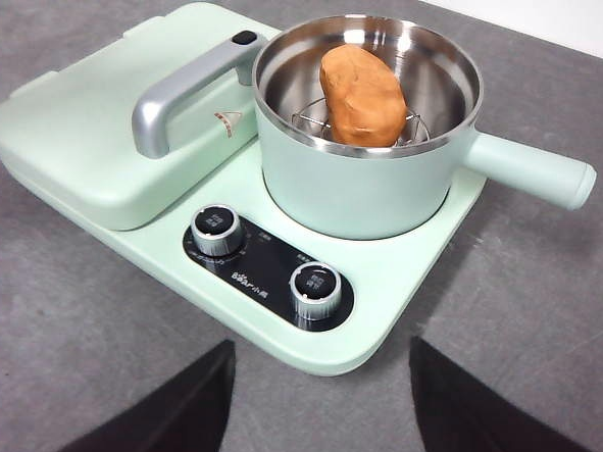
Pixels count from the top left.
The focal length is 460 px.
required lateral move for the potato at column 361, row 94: right
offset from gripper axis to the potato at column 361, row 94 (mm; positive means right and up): [28, 53]
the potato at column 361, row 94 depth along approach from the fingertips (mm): 225
